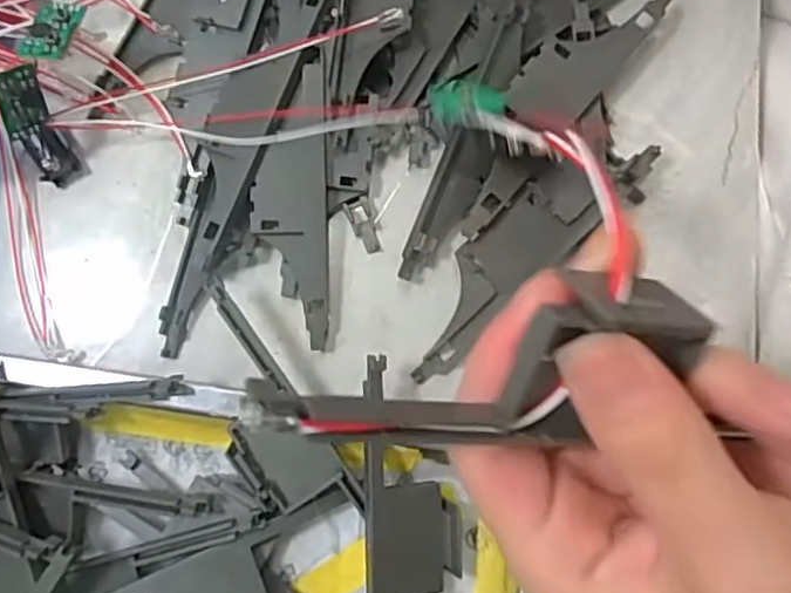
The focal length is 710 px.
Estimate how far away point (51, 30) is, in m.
0.273
